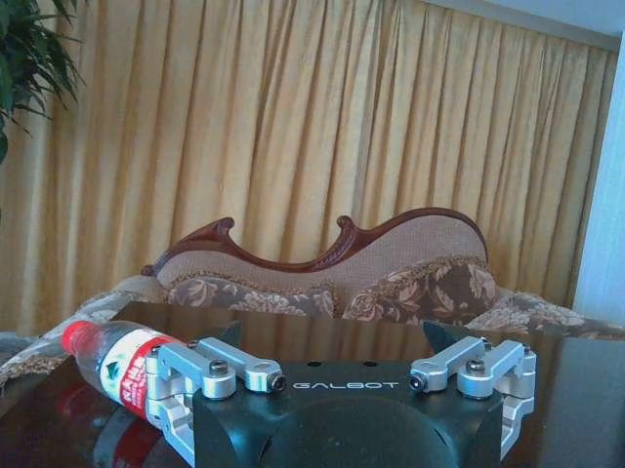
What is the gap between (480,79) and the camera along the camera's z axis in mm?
2532

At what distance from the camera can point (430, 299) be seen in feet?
5.478

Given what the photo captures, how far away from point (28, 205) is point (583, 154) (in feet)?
11.690

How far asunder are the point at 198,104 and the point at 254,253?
3.026 feet

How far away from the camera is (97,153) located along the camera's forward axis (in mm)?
2115

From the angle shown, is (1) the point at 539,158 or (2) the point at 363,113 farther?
(1) the point at 539,158

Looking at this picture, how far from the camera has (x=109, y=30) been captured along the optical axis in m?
2.062

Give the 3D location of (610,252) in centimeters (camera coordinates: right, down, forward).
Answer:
(166.5, 7.5, 213.4)

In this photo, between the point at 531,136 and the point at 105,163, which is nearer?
the point at 105,163

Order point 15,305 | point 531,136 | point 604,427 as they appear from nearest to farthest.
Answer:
point 604,427 < point 15,305 < point 531,136

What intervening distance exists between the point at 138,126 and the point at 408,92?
1.635m

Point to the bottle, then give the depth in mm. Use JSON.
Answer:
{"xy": [110, 364], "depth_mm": 303}

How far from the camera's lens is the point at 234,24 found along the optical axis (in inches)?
86.33

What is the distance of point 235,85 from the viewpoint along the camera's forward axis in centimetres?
222.7

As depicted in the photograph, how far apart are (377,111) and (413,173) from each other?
0.461 m

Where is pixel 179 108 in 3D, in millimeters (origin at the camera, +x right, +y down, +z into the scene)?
(-764, -740, 2175)

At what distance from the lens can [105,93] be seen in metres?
2.092

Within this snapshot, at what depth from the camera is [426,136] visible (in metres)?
2.510
